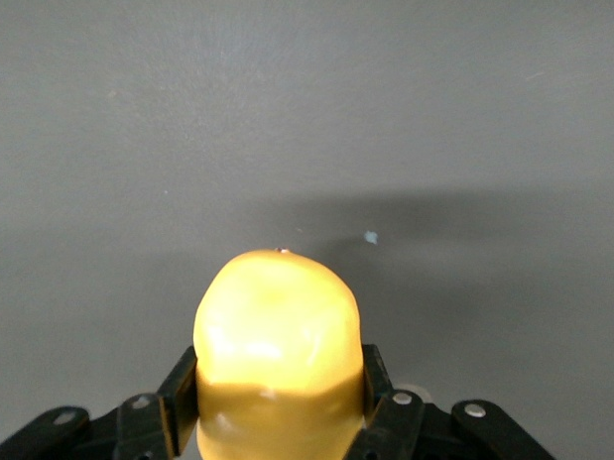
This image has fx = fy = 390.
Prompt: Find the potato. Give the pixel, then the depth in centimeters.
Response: [278, 340], 12 cm

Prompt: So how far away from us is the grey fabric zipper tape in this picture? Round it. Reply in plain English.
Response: I can't see the grey fabric zipper tape here.

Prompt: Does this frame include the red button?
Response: no

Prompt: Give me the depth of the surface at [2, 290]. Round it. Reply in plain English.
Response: 24 cm from the camera.

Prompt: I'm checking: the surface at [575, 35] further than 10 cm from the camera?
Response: yes

